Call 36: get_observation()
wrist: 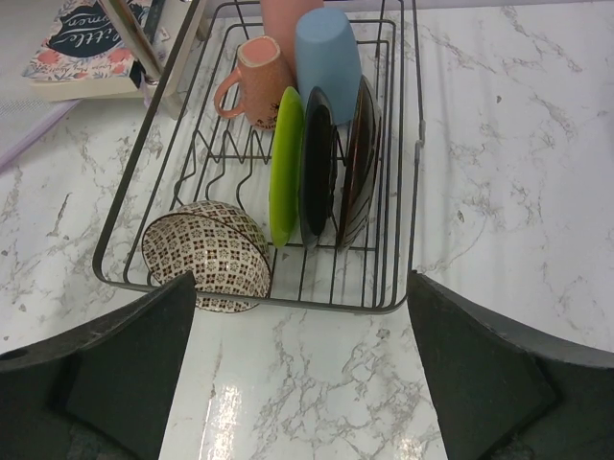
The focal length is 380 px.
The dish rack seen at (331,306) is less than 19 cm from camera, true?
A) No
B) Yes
A
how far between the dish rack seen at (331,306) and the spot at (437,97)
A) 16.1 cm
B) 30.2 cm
B
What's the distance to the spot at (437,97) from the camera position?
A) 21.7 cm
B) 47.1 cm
B
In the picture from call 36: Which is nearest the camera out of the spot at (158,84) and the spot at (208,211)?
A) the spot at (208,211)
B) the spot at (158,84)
A
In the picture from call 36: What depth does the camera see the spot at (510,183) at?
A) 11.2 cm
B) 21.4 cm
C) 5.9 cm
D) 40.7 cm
D
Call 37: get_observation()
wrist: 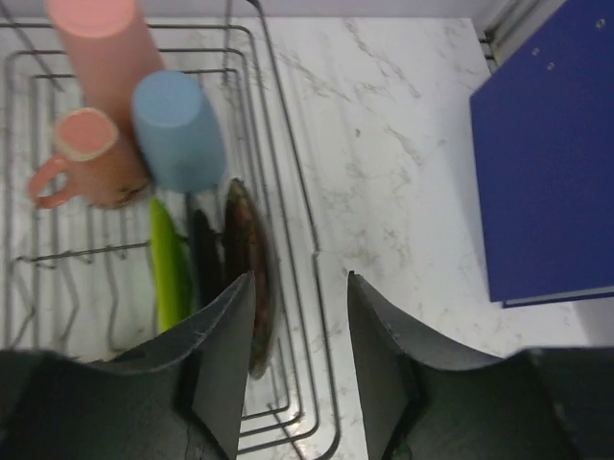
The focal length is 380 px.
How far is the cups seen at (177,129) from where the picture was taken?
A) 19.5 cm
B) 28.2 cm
B
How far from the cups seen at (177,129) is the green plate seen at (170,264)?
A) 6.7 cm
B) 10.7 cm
B
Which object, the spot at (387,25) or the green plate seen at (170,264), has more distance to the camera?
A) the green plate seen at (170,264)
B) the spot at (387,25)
B
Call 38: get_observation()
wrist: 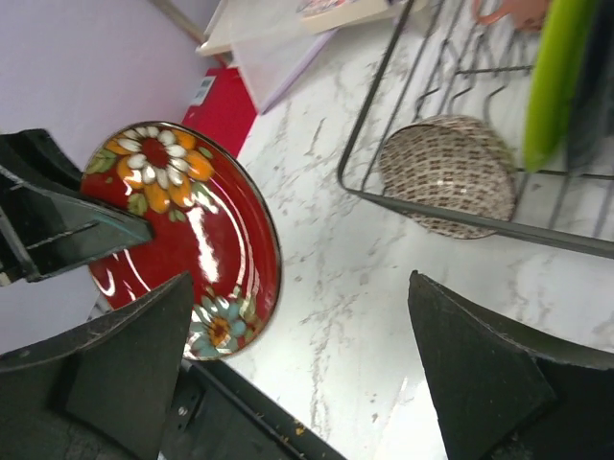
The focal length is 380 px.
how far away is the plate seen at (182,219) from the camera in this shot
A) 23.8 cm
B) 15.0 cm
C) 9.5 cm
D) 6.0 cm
A
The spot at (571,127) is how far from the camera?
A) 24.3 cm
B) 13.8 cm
A
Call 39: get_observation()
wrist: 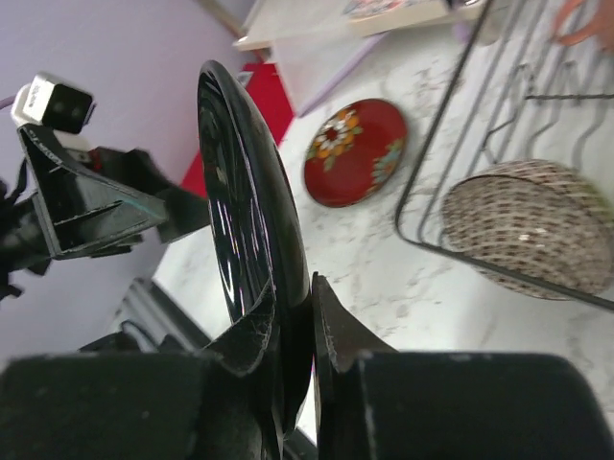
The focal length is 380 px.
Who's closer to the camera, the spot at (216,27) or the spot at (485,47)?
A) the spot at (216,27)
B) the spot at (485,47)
B
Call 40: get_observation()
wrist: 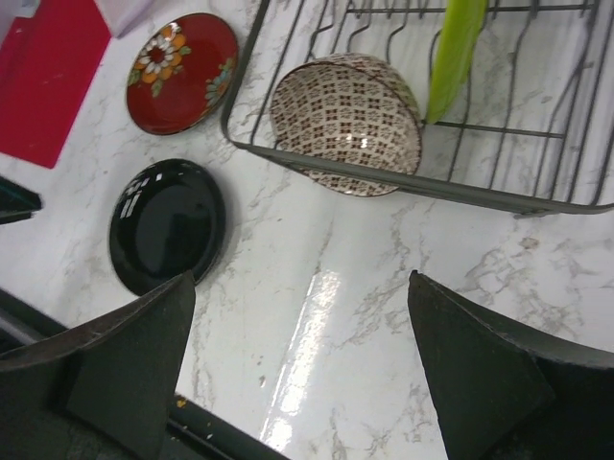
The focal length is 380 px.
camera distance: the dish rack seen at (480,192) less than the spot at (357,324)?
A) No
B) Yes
B
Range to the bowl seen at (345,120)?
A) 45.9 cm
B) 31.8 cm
B
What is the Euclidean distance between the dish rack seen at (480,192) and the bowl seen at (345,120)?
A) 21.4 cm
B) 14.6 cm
B
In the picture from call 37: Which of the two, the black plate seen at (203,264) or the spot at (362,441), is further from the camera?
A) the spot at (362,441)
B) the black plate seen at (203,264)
A
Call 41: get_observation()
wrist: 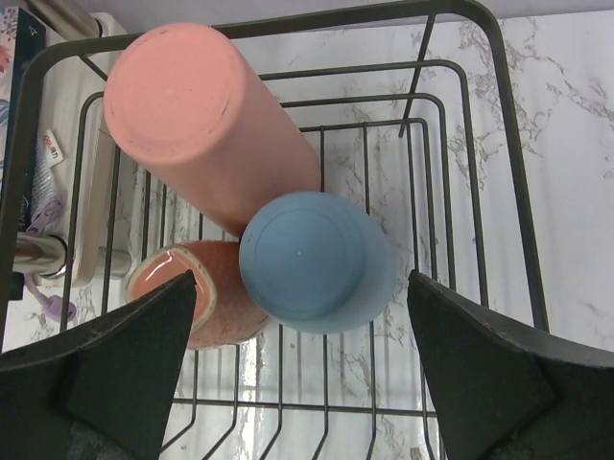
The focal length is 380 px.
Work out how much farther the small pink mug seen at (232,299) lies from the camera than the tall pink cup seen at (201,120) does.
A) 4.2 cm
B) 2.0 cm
A
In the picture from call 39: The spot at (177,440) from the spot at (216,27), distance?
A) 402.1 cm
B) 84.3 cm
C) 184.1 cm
B
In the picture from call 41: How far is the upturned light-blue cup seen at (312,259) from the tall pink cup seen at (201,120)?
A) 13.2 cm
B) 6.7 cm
B
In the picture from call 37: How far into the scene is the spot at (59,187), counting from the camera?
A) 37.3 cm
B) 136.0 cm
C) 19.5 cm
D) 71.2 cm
A
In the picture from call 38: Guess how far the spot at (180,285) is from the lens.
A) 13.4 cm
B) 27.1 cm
A
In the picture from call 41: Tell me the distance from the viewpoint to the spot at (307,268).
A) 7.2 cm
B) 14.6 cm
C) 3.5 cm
B
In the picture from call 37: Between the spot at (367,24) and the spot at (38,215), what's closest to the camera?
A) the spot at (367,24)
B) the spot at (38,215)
B
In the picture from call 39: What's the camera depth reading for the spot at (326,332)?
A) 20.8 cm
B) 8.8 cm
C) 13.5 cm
B
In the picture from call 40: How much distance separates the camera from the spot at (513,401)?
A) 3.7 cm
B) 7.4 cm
B
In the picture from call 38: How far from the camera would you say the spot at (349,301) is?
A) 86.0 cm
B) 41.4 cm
B
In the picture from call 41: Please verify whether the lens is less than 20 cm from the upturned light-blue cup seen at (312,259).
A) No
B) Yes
B
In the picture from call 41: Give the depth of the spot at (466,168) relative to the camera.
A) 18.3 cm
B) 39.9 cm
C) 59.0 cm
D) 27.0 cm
D
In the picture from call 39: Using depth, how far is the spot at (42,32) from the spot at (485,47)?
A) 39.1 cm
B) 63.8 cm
B
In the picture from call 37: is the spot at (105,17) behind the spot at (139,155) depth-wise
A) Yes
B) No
B
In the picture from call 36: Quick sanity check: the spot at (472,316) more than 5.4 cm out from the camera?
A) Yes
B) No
A
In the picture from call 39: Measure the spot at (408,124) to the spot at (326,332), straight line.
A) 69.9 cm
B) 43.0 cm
B
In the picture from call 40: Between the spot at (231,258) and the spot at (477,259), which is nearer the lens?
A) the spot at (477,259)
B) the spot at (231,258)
A
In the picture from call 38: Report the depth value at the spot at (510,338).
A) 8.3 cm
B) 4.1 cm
A
